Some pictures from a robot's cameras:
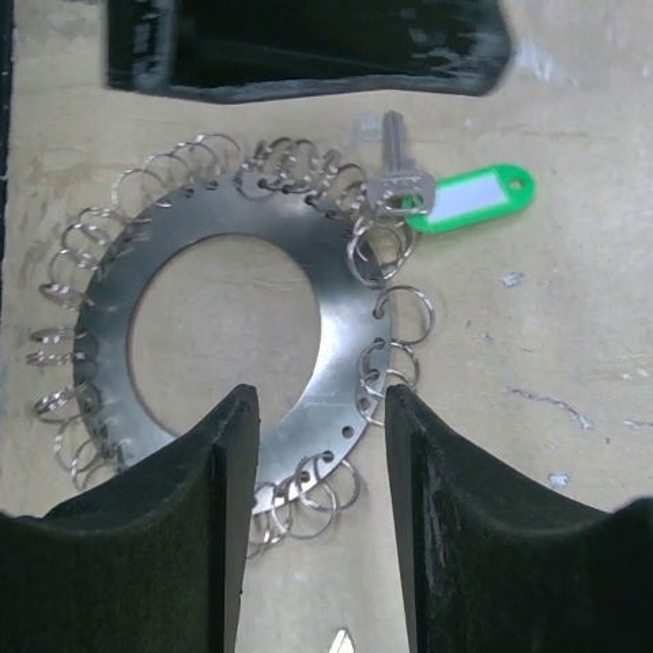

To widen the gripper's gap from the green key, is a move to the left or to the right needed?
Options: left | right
left
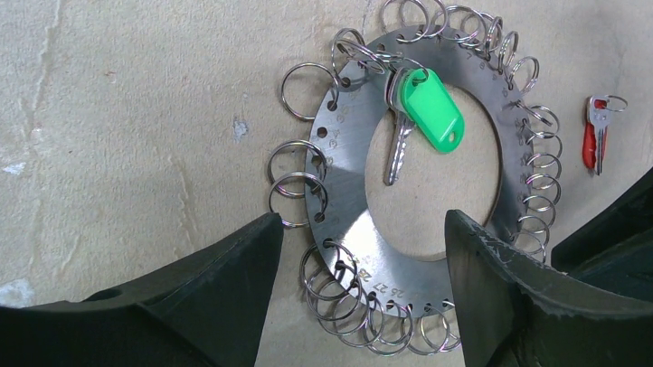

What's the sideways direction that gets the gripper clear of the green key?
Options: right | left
left
